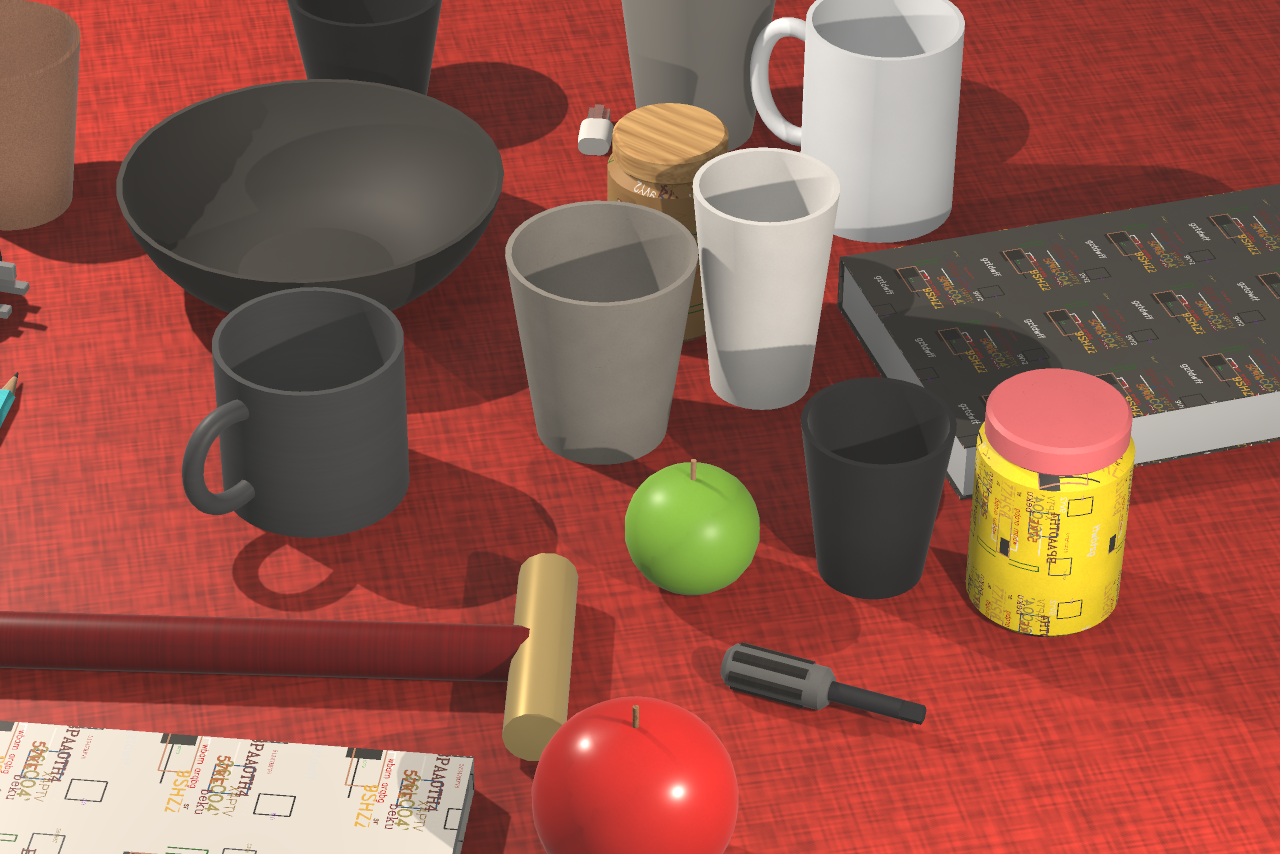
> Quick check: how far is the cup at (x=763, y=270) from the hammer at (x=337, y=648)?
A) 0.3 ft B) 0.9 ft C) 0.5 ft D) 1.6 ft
B
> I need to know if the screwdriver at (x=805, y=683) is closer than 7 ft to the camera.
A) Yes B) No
A
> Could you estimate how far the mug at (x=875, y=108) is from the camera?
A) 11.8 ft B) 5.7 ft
B
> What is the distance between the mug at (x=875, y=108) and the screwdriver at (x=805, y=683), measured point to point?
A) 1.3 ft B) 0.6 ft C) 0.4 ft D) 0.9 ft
A
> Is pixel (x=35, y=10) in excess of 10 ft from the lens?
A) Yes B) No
B
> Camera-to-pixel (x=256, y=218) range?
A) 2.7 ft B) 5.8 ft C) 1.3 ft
B
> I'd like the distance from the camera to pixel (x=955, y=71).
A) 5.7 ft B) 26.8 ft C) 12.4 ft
A
